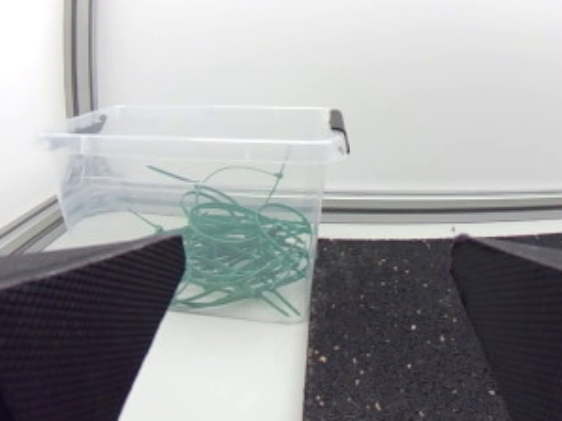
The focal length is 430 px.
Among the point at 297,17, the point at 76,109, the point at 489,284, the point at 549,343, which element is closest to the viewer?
the point at 549,343

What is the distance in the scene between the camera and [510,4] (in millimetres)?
510

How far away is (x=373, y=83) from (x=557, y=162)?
1.116ft

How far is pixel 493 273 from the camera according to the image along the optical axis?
83 millimetres

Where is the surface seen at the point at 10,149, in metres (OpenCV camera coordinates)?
(-0.354, -0.062, 0.472)

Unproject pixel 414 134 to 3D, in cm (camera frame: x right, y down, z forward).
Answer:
(19.7, -10.9, 60.0)

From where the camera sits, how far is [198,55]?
0.590 meters

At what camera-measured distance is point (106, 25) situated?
58.6cm

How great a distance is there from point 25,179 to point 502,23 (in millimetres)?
720

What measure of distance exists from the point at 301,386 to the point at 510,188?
0.488 metres

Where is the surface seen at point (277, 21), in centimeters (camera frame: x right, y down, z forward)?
(-0.8, -26.5, 56.0)

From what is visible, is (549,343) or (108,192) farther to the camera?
(108,192)

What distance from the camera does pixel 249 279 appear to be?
0.377 m

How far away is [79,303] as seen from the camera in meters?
0.067

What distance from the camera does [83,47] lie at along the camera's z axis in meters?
0.565

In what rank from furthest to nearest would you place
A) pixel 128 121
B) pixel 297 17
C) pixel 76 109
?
pixel 76 109 > pixel 297 17 > pixel 128 121

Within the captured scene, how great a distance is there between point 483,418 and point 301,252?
200 millimetres

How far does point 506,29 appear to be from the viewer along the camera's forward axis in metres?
0.524

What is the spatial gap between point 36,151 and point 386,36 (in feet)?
1.730

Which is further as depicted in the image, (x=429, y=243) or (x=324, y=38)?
(x=324, y=38)

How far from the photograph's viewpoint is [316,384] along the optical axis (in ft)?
0.980

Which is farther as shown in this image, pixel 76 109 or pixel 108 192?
pixel 76 109

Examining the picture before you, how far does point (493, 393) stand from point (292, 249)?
0.660 feet
